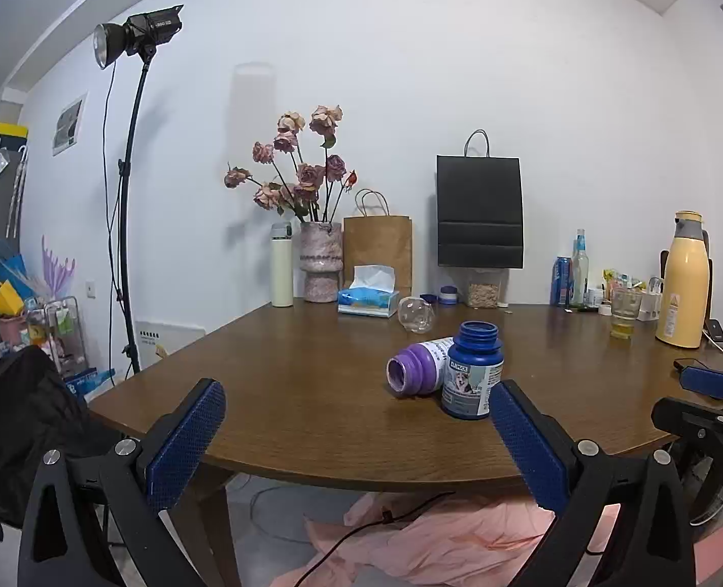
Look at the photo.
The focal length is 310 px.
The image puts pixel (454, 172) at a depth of 0.802m.
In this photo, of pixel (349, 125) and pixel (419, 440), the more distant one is pixel (349, 125).
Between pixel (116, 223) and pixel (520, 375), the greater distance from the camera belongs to pixel (116, 223).
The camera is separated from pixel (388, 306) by 0.735m.
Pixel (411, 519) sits 0.265m from the camera.
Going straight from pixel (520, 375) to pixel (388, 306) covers 0.381m.
